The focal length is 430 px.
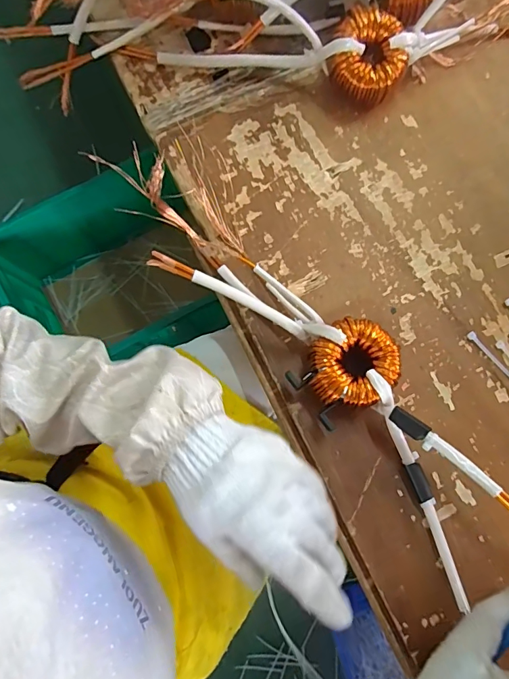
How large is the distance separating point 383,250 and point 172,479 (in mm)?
291

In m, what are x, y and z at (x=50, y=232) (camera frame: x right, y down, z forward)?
(-0.503, -0.264, 1.143)

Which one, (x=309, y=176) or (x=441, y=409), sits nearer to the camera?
(x=441, y=409)

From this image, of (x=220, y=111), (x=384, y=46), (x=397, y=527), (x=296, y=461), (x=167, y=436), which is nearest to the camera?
(x=167, y=436)

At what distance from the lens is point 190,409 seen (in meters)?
0.299

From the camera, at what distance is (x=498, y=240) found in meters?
0.410

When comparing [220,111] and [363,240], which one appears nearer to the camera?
[363,240]

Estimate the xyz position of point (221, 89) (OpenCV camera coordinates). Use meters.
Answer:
(-0.032, -0.267, 0.476)

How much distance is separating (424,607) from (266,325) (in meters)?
0.288

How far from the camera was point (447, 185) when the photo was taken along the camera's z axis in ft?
1.406

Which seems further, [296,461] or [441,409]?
[441,409]

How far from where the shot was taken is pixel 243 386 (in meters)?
0.494

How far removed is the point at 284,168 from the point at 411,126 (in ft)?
0.475

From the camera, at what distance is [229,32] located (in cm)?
48.6

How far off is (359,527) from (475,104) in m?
0.452

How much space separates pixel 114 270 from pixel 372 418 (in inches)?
40.49

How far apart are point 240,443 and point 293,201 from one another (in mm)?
264

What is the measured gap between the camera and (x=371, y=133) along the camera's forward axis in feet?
1.481

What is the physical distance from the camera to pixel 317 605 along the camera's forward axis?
0.875ft

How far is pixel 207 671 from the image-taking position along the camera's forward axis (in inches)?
18.38

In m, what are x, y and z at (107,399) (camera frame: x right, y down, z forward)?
(-0.103, 0.044, 0.317)

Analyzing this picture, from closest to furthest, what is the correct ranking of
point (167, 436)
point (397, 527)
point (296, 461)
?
point (167, 436) → point (296, 461) → point (397, 527)

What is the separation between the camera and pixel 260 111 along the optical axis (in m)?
0.469
